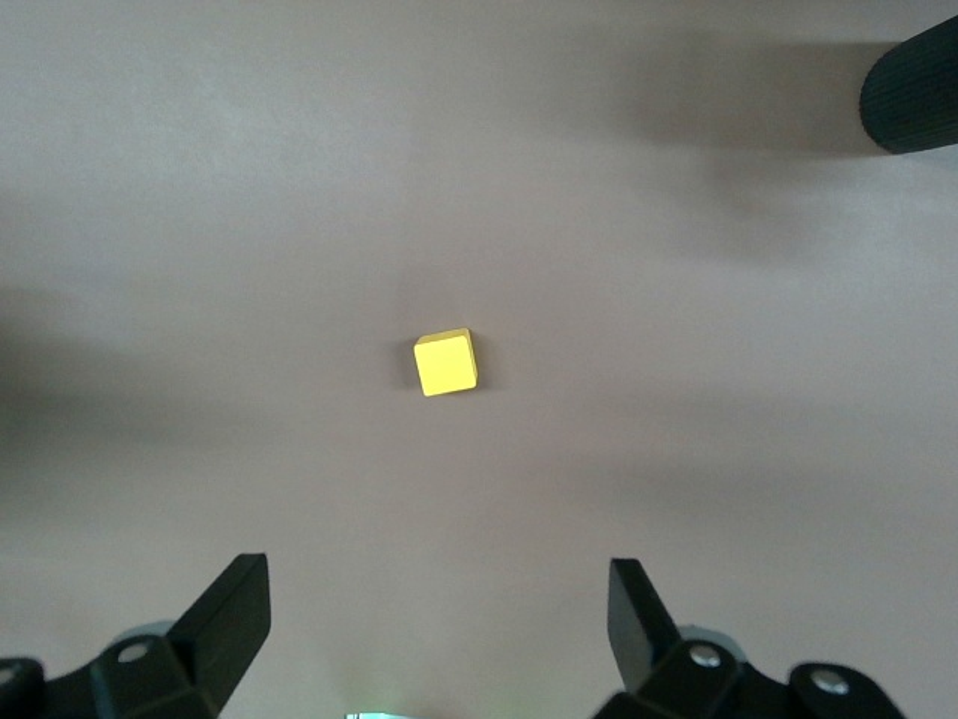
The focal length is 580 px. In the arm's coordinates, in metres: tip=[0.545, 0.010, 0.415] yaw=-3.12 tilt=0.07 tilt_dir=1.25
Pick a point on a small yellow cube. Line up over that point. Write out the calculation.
Small yellow cube: at (443, 355)
Spot straight below the gripper: (477, 344)
Offset right in the image ≈ -0.029 m
Offset up in the image ≈ -0.001 m
Image right, in the arm's axes = (cos(yaw), sin(yaw)) = (cos(-3.12), sin(-3.12)) = (-1.000, -0.022)
Image up, in the arm's axes = (-sin(yaw), cos(yaw)) = (0.022, -1.000)
Move = offset right · image right + offset up · image up = -0.029 · (-1.000, -0.022) + (-0.001) · (0.022, -1.000) = (0.029, 0.002) m
New position = tip + move = (0.545, 0.010) + (0.029, 0.002) = (0.574, 0.012) m
Length of the move = √(0.029² + 0.002²) = 0.029 m
Already lined up (within 0.02 m)? 0.029 ≥ 0.02, so no
